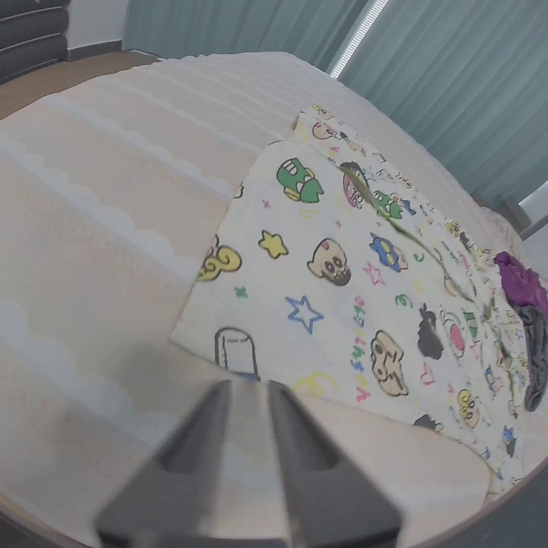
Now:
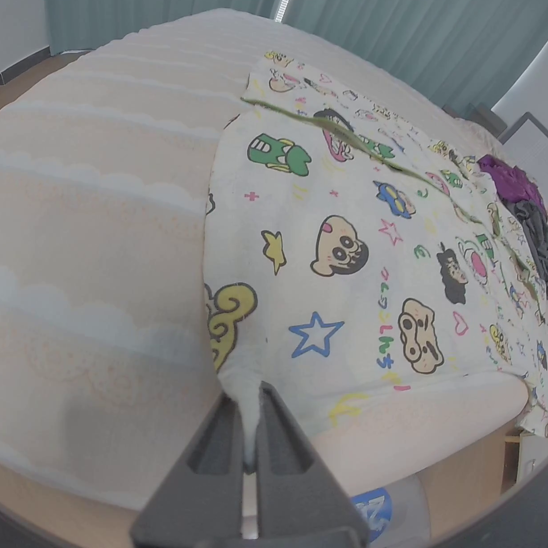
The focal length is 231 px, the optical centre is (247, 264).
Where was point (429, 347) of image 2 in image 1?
moved
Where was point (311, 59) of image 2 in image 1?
[352, 122]
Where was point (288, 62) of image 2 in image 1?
[330, 117]
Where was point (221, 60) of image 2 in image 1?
[264, 99]
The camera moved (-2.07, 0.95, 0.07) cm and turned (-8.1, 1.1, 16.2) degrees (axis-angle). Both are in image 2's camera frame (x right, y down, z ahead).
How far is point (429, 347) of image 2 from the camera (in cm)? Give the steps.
Same point in image 1: it moved, so can't triangulate
Depth by eye: about 14.9 cm
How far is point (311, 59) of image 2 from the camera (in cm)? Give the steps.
Same point in image 1: (352, 122)
Lens distortion: too large to triangulate
Depth by eye: about 44.7 cm
